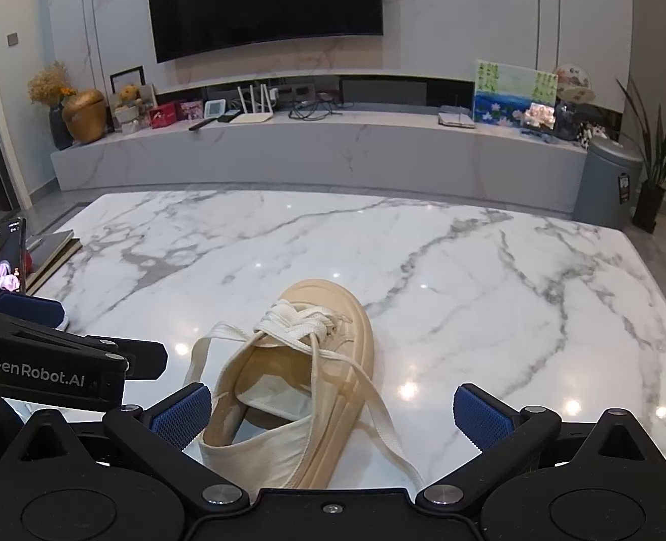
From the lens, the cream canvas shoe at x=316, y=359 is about 24.5 cm away.
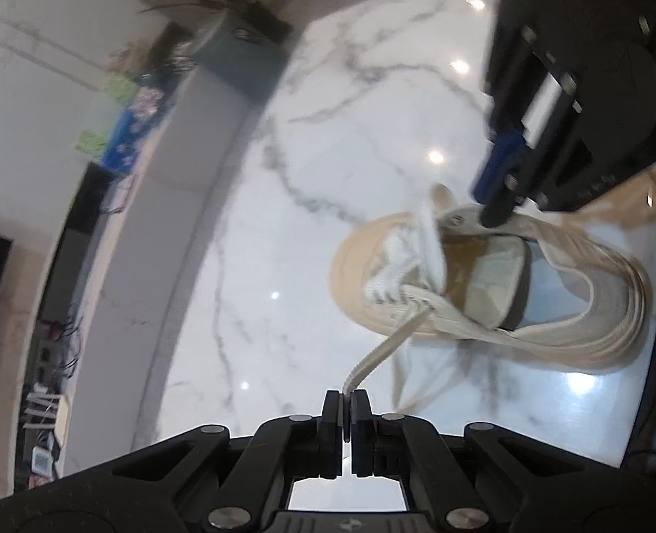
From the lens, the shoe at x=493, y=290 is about 24.0 cm away.
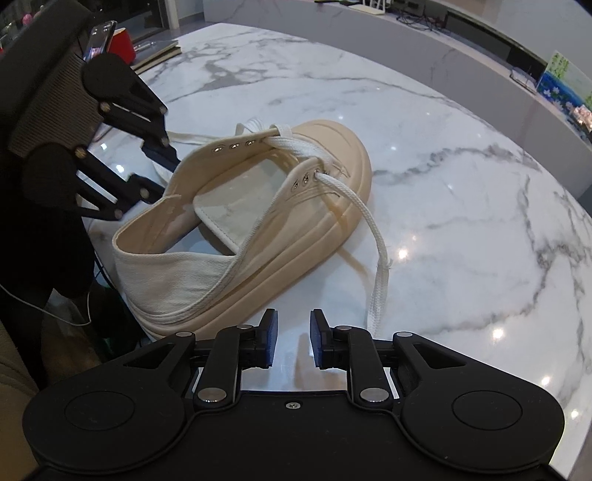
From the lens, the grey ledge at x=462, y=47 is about 94.4 cm away.
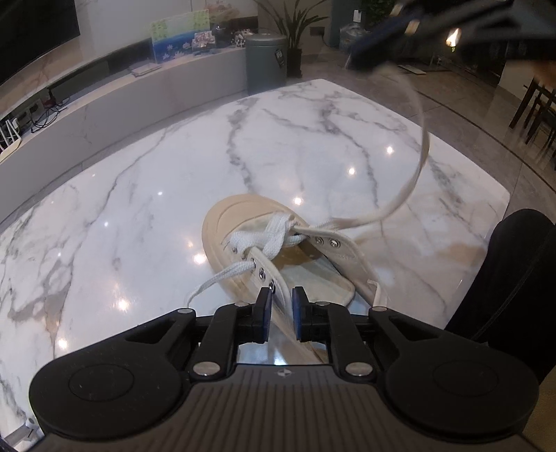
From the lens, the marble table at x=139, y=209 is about 33.5 cm away.
